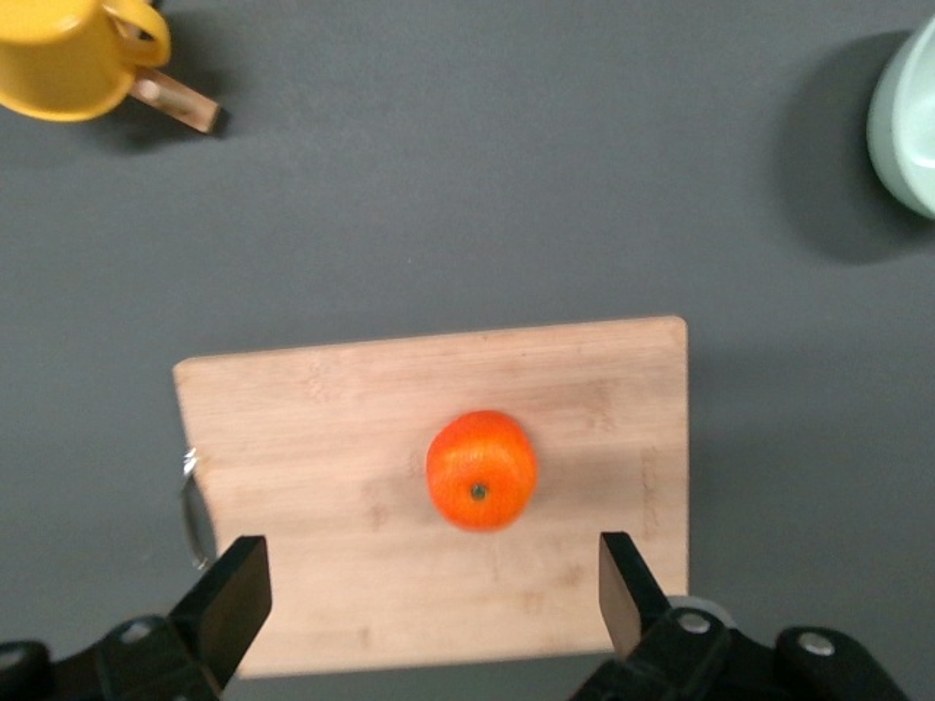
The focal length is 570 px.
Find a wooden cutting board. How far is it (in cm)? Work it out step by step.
Location: (310, 438)
Edge pixels: (212, 518), (687, 479)
Size in pixels = √((687 − 212)² + (518 − 479)²) = 477 px
True size ≈ 32.5 cm
Distance from the camera = focal length × true size / size in pixels = 570 × 32.5 / 477 = 38.8 cm
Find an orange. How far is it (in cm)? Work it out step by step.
Location: (482, 459)
Edge pixels: (482, 411), (482, 529)
Size in pixels = 529 − 411 = 118 px
True size ≈ 7.2 cm
Distance from the camera = focal length × true size / size in pixels = 570 × 7.2 / 118 = 34.8 cm
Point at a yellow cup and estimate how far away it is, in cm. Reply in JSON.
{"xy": [69, 54], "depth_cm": 25.4}
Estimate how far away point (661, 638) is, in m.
0.101
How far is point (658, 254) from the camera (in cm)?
35.9
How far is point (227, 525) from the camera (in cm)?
38.9
